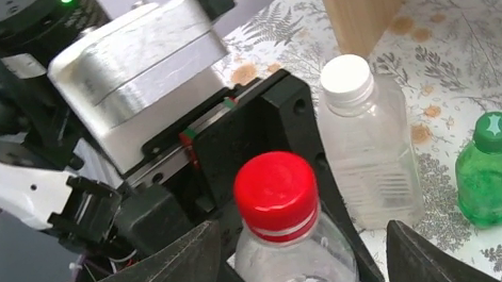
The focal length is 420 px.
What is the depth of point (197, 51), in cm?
13.4
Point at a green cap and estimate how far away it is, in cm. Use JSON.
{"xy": [494, 130], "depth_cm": 33.1}
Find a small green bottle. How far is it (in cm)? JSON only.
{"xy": [491, 167], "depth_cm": 35.7}
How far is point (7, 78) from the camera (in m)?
0.190
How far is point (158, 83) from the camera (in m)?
0.127
